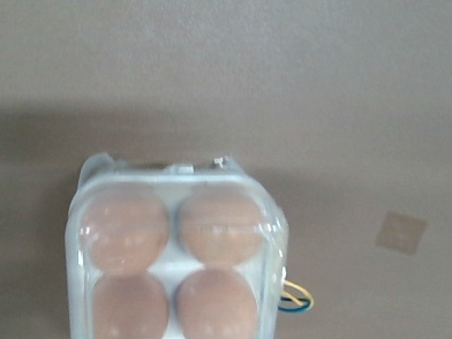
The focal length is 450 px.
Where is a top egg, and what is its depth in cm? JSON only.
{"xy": [125, 232], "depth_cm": 19.9}
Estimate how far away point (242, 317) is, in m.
0.220
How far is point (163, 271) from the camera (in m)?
0.229
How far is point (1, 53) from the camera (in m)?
0.221
